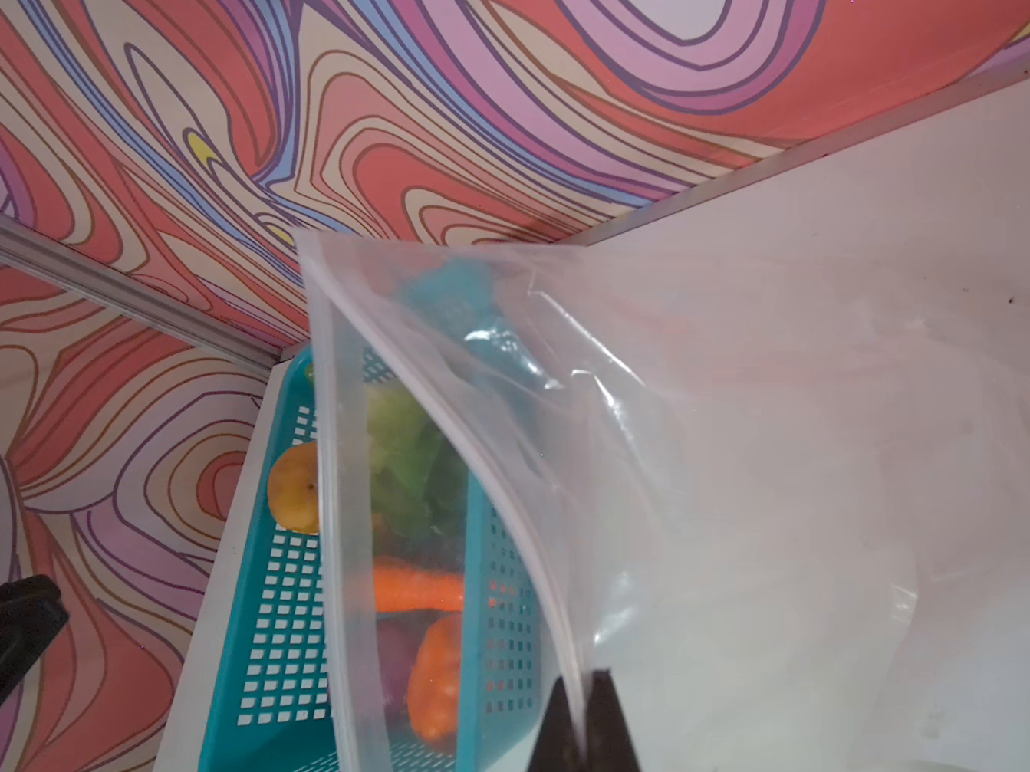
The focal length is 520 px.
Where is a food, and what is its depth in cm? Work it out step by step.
Position in the image: (294, 474)
Endpoints: (291, 447), (293, 530)
Apparent size = √((293 - 291)² + (530 - 447)²) = 83 px
True size ≈ 6.4 cm
Depth = focal length × true size / apparent size = 520 × 6.4 / 83 = 40.1 cm
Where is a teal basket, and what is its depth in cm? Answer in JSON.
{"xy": [268, 758], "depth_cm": 38.8}
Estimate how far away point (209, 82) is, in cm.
42.9
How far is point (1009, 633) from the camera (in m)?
0.24
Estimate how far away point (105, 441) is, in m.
0.65
